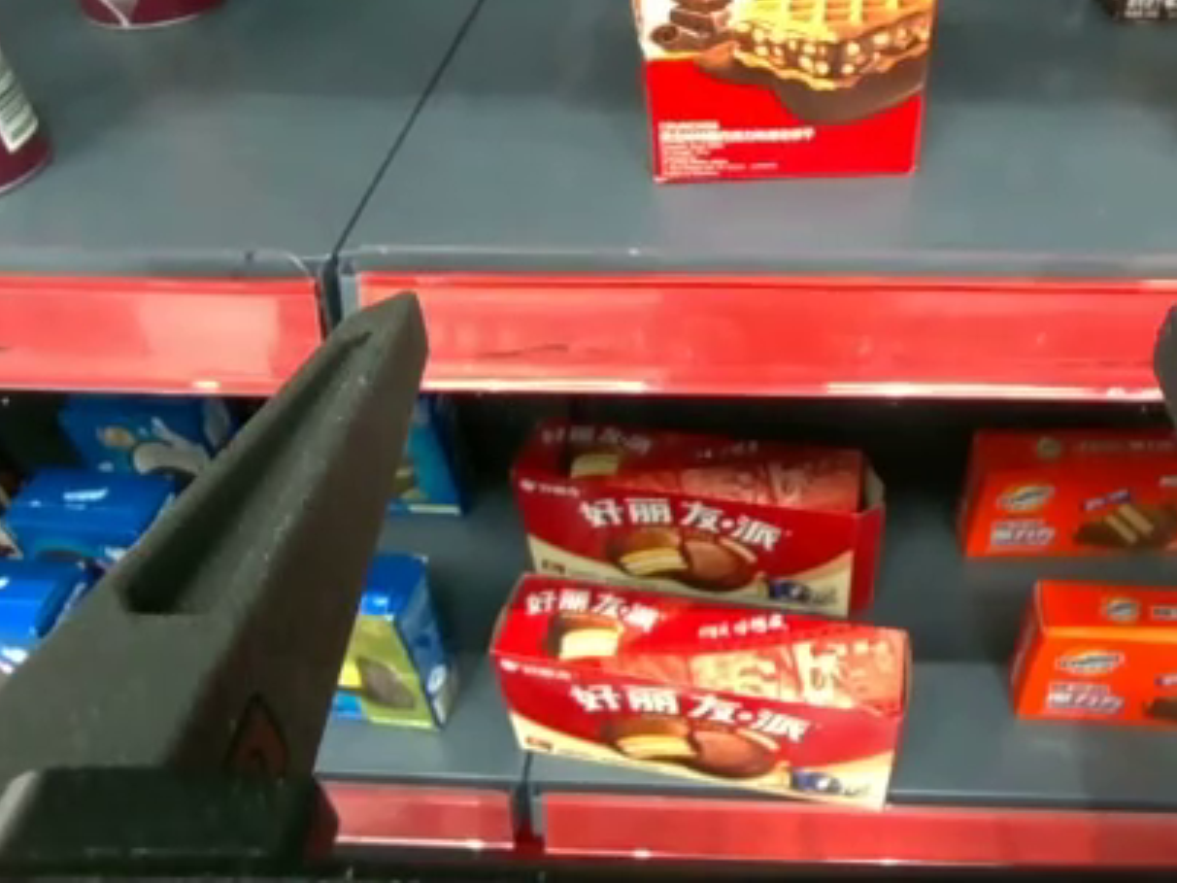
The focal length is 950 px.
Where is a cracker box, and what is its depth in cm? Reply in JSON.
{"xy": [686, 689], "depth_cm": 55.0}
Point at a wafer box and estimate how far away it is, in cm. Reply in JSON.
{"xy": [1137, 654], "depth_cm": 58.9}
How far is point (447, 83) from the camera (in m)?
0.434
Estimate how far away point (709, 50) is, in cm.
34.5
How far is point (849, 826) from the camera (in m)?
0.605
